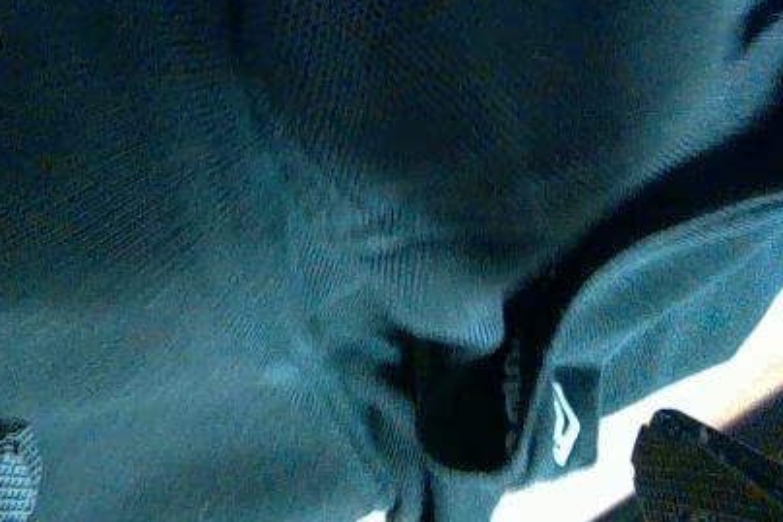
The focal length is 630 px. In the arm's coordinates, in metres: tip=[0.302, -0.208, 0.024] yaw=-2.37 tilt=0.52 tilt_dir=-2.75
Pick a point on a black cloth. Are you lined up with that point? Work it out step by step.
Black cloth: pixel (280, 179)
Where the gripper would land: (257, 318)
Error right in the picture ≈ 0.007 m
Error up in the picture ≈ 0.027 m
Picture right, in the arm's axes = (cos(yaw), sin(yaw)) = (cos(-2.37), sin(-2.37)) = (-0.717, -0.697)
Picture up, in the arm's axes = (-sin(yaw), cos(yaw)) = (0.697, -0.717)
Move = error right × picture right + error up × picture up = 0.007 × (-0.717, -0.697) + 0.027 × (0.697, -0.717) = (0.014, -0.024) m
New position = tip + move = (0.302, -0.208) + (0.014, -0.024) = (0.316, -0.232) m
Distance to move = √(0.014² + (-0.024)²) = 0.028 m
Lined up (within 0.02 m)? 0.028 ≥ 0.02, so no
